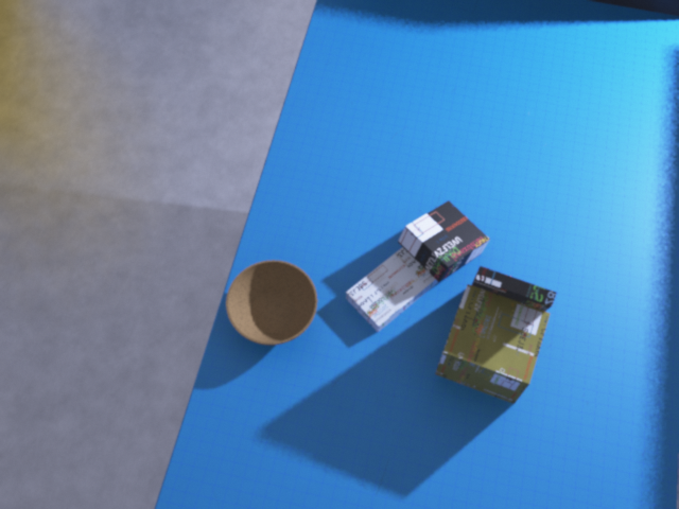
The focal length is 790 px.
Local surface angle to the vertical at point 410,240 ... 19°
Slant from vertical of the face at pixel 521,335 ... 90°
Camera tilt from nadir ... 26°
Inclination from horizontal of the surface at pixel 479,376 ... 90°
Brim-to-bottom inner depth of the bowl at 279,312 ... 3.5 cm
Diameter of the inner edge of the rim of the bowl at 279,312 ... 10.3 cm
